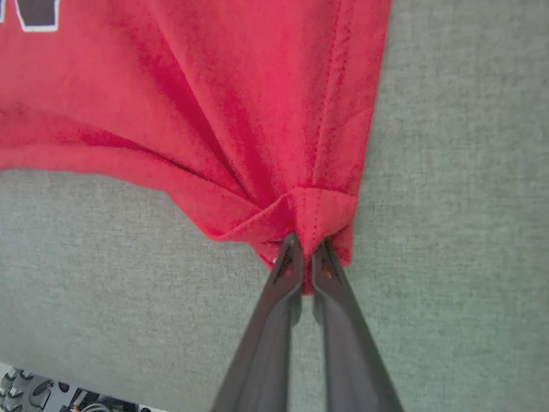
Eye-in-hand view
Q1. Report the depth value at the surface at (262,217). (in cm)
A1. It's about 9.9 cm away.

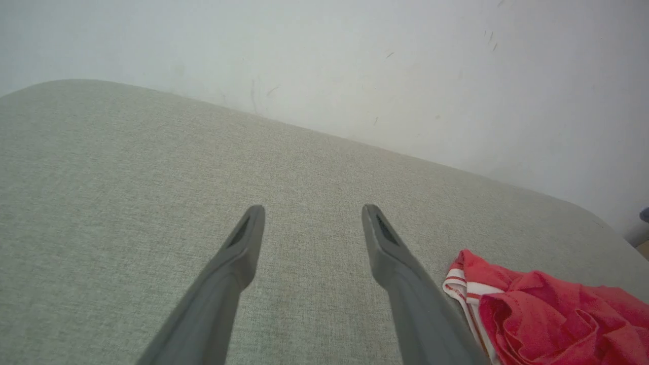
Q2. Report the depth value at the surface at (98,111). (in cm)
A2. It's about 29.4 cm away.

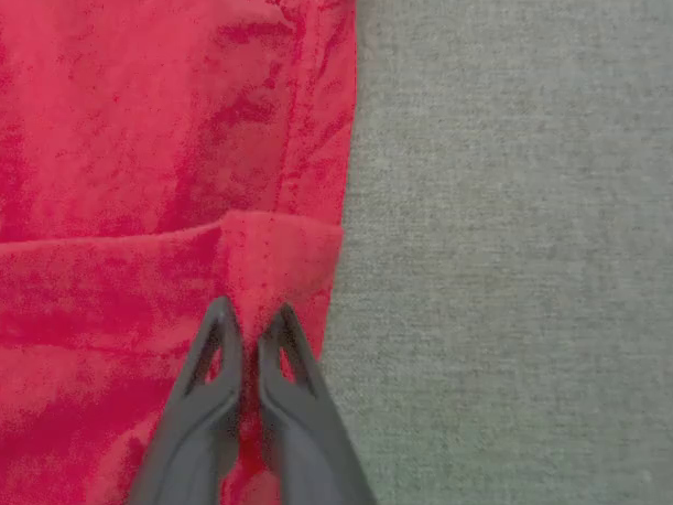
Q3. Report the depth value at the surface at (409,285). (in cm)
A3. It's about 14.3 cm away.

